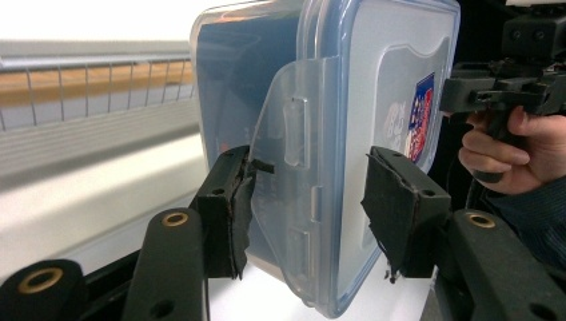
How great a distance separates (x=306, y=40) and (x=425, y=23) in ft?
0.41

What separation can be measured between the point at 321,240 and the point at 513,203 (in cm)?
29.4

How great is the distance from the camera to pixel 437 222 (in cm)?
7.6

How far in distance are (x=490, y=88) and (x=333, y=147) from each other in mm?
190

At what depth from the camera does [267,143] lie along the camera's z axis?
109 mm

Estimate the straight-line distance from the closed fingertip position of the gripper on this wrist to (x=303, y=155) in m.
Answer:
0.02

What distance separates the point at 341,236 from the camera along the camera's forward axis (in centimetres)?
10.8

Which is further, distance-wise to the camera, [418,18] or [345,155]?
[418,18]

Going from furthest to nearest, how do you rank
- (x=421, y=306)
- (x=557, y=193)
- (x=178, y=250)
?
(x=421, y=306) > (x=557, y=193) > (x=178, y=250)

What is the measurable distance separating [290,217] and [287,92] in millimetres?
48

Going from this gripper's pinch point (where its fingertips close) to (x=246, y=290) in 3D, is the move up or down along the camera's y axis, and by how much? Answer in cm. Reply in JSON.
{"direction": "down", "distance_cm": 12.4}

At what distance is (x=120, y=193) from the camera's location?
0.30 metres

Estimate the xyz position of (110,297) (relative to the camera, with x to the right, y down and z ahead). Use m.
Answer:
(-0.036, 0.028, 0.060)

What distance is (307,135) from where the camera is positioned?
0.311 ft

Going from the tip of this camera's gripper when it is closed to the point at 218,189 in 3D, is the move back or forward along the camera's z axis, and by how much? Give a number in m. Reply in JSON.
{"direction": "back", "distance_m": 0.033}

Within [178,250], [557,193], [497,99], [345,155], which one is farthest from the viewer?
[557,193]

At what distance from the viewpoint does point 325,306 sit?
0.404ft

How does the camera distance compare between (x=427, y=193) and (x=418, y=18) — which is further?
(x=418, y=18)

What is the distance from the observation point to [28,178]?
0.892 ft

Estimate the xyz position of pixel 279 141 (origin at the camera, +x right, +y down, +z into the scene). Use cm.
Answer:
(-0.1, -0.7, 10.3)

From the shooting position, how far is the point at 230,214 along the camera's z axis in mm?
77

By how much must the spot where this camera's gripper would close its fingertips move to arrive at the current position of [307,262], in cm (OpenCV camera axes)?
(0.0, 3.4, 0.3)

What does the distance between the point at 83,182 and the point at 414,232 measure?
320 millimetres

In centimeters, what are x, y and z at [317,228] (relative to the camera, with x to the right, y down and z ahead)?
(1.2, 2.4, 10.5)

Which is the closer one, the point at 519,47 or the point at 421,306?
the point at 519,47

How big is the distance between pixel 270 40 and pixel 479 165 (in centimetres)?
26.4

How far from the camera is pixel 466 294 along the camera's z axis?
0.06 m
